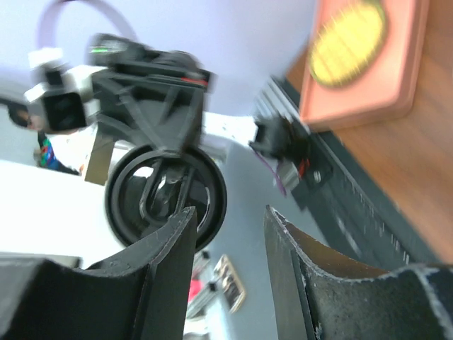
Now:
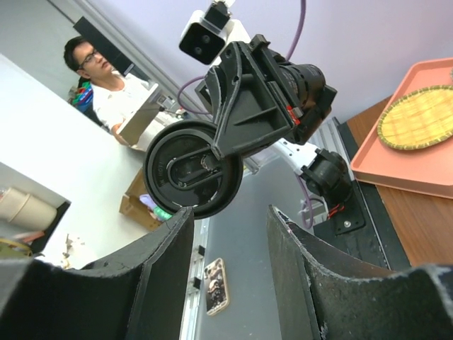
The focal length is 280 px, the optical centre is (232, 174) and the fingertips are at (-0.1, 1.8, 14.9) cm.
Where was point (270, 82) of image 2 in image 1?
[151, 76]
